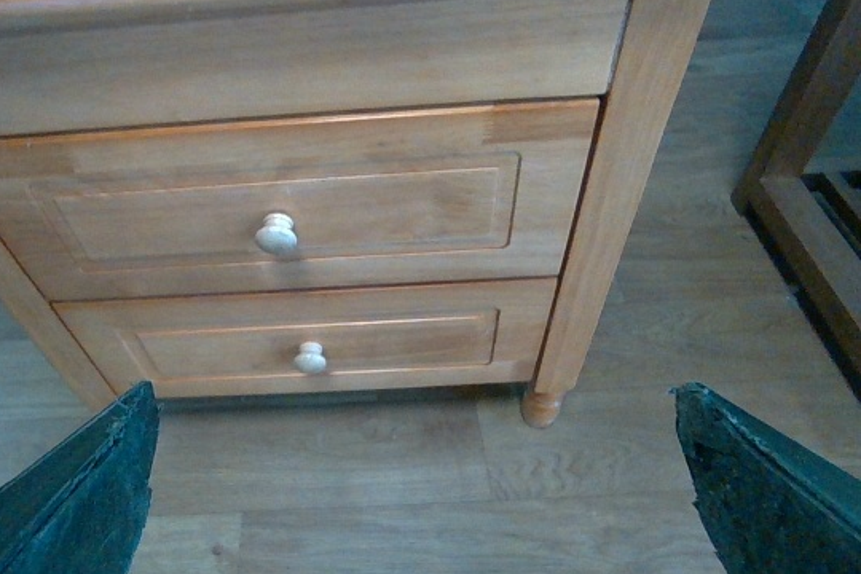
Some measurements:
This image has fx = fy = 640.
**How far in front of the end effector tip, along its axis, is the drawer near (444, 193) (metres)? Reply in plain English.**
Around 0.279 meters forward.

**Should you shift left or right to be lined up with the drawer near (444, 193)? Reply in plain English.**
I'm going with right.

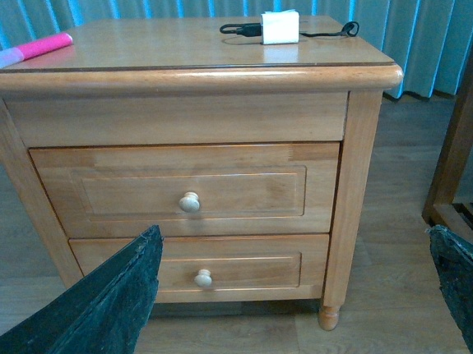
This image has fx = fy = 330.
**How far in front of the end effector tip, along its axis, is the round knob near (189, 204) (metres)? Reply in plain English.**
Around 0.252 meters forward.

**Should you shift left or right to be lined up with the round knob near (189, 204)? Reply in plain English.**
I'm going with left.

